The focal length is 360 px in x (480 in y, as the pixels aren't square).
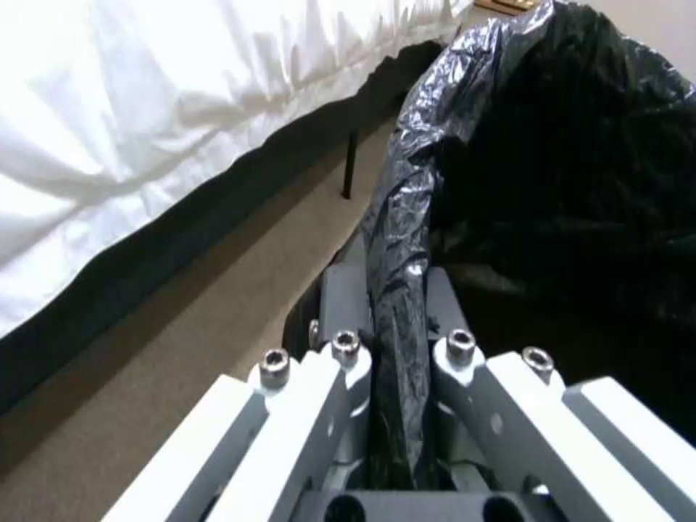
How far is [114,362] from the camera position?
23.09 inches

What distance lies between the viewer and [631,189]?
171mm

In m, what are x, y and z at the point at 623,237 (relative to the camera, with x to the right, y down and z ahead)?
(0.140, -0.009, 0.178)

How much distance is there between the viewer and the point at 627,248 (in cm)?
17.8

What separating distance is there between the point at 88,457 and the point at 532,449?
0.60 m

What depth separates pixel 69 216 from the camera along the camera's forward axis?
0.25 m

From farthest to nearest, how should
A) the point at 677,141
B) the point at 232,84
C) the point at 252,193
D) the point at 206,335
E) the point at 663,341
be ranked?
1. the point at 206,335
2. the point at 252,193
3. the point at 232,84
4. the point at 663,341
5. the point at 677,141

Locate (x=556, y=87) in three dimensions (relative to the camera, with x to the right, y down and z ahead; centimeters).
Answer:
(9.4, -5.9, 15.9)

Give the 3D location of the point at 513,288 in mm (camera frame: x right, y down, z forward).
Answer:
(94, 12, 200)

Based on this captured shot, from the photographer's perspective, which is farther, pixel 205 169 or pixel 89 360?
pixel 89 360

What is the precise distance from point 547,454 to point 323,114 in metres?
0.68

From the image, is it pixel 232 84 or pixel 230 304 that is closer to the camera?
pixel 232 84

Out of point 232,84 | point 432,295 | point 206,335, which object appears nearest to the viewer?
point 432,295

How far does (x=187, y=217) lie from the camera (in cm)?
41.6

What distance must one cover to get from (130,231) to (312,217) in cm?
69.0

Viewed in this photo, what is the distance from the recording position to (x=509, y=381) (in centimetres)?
7.5

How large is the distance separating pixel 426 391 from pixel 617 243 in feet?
0.50

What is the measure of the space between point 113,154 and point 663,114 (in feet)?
1.12

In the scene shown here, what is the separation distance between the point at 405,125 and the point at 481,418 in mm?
80

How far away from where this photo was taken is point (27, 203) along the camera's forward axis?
22.0 centimetres

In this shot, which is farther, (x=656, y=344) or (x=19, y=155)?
(x=19, y=155)

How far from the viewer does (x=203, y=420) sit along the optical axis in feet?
0.24

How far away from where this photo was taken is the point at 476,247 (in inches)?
7.71
